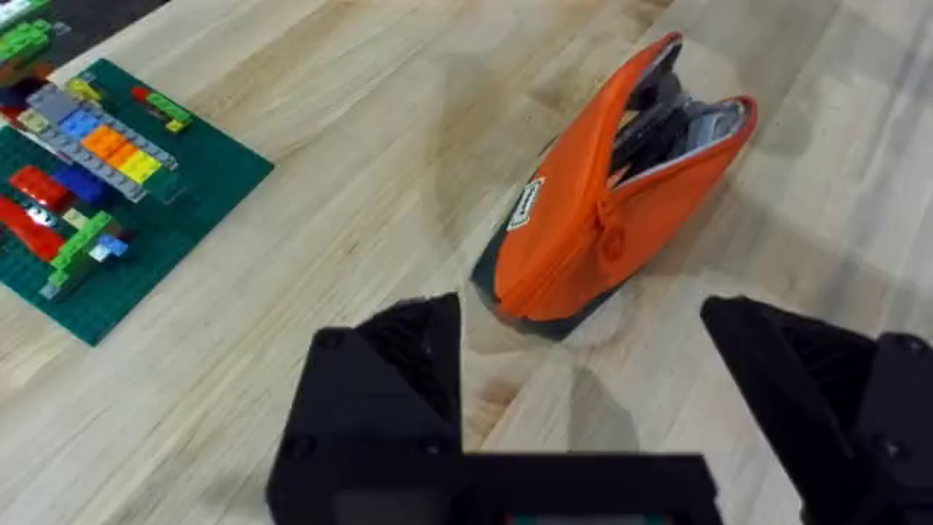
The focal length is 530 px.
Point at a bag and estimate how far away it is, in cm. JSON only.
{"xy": [639, 158], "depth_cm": 38.1}
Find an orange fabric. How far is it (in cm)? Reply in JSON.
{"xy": [598, 228], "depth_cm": 28.8}
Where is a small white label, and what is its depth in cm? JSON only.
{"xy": [519, 219], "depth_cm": 33.8}
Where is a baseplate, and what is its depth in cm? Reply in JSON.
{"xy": [222, 169], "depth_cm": 37.2}
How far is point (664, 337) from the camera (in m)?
0.37
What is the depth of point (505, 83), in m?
0.44
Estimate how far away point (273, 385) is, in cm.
31.8
